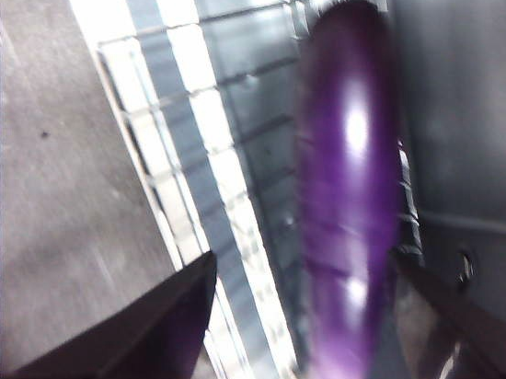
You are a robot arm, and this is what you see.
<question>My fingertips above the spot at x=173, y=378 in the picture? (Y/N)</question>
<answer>Y.</answer>
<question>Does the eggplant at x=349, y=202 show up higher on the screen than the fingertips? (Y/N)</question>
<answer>Y.</answer>
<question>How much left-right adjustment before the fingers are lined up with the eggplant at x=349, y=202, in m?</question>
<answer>0.017 right</answer>
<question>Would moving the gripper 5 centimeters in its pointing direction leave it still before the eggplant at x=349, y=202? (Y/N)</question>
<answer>N.</answer>
